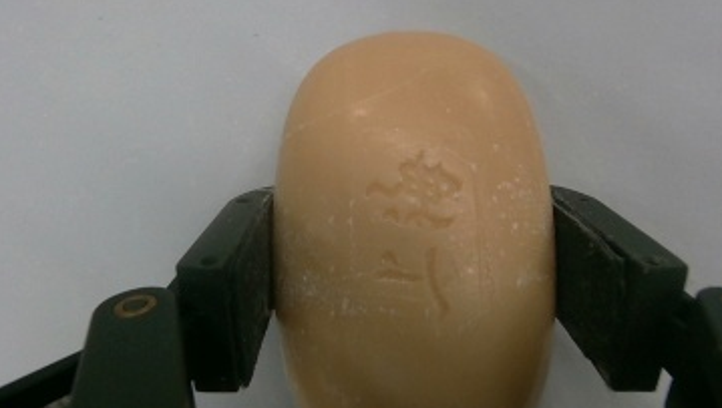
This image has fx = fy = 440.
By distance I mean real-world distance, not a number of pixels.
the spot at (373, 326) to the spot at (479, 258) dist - 2 cm
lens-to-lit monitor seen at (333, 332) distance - no lit monitor in this image
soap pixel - (413, 248)
